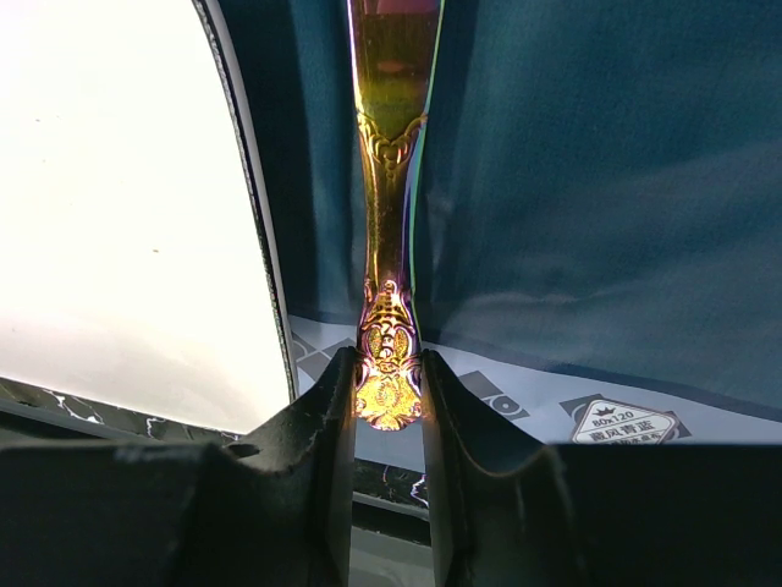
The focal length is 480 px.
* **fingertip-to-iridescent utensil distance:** 9.1 centimetres
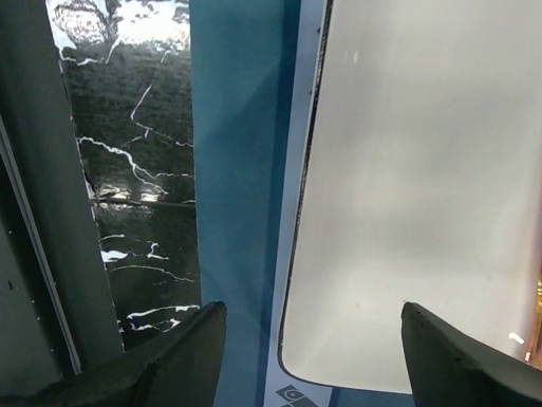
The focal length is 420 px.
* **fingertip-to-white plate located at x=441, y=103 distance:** 9.5 centimetres
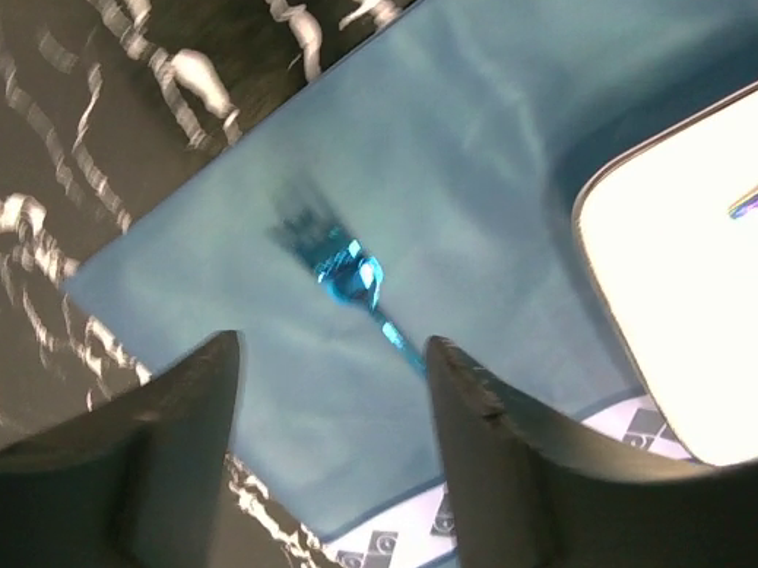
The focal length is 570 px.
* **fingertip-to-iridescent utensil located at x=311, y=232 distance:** 9.7 centimetres
